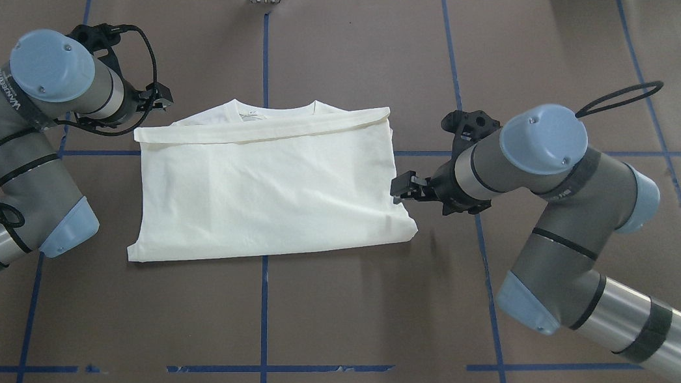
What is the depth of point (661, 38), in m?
1.018
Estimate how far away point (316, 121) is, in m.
0.902
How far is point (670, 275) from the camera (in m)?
0.822
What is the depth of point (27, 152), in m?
0.528
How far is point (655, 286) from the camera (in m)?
0.818
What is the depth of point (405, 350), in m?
0.767
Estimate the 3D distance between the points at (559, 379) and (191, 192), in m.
0.711
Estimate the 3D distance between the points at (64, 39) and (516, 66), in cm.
89.7
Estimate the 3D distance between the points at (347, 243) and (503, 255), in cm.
28.7
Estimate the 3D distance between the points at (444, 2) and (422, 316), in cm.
71.4
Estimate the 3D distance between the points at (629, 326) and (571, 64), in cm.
69.8
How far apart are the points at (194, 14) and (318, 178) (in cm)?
48.5
